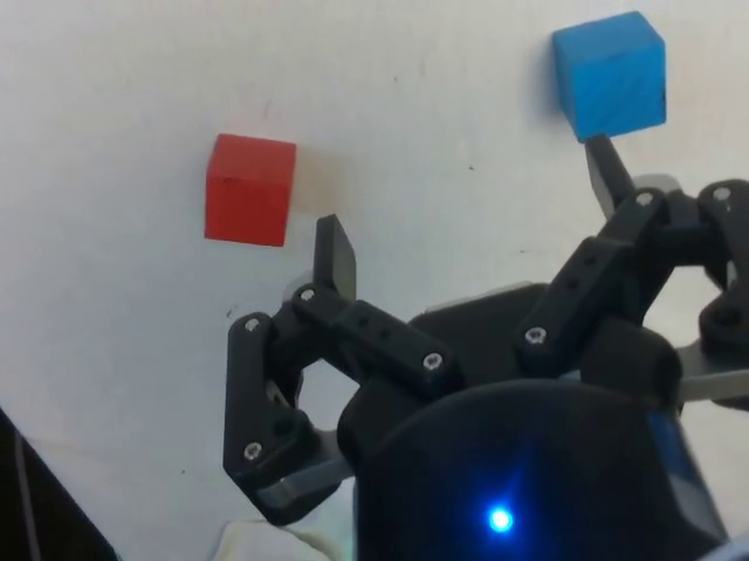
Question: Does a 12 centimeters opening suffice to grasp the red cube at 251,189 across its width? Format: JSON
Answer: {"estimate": true}

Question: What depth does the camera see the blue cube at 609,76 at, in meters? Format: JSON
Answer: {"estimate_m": 0.38}

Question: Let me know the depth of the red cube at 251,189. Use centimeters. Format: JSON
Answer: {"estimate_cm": 42}

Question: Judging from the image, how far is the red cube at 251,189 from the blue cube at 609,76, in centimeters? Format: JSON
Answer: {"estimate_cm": 21}

